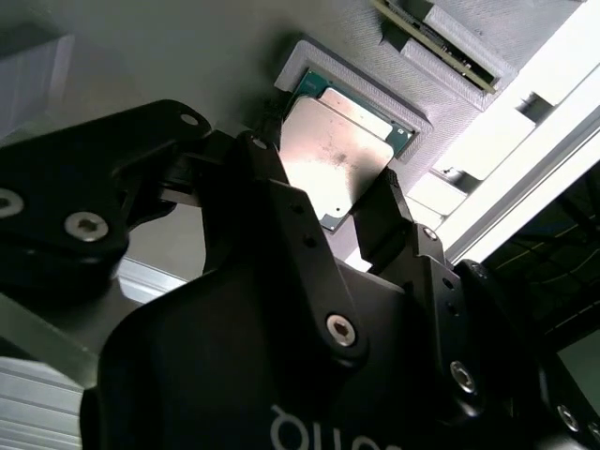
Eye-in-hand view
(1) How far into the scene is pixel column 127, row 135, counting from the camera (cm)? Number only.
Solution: 9.2
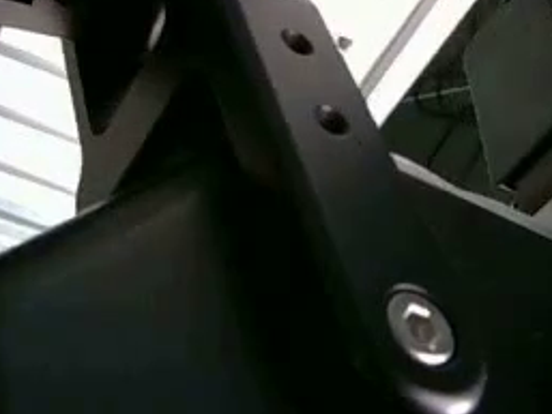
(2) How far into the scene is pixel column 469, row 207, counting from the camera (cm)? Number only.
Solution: 9.6
